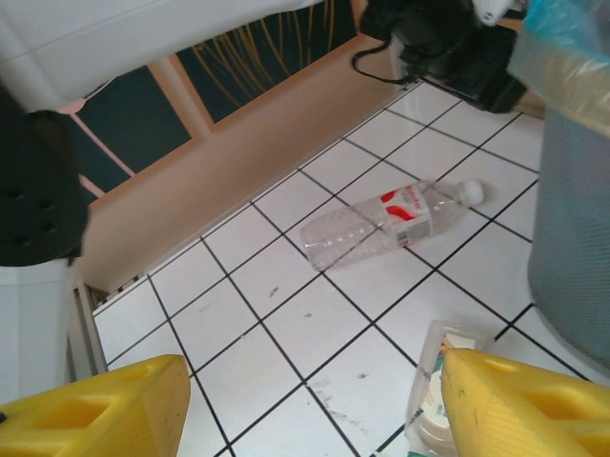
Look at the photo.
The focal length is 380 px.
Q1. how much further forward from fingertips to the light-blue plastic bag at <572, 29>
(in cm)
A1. Around 14.9 centimeters

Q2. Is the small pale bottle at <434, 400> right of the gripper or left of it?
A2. Right

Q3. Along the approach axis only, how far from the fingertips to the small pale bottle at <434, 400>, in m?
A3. Around 0.144 meters

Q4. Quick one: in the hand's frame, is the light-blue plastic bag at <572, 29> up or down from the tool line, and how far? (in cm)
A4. Up: 8.0 centimeters

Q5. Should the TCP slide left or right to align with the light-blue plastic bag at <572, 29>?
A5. Right

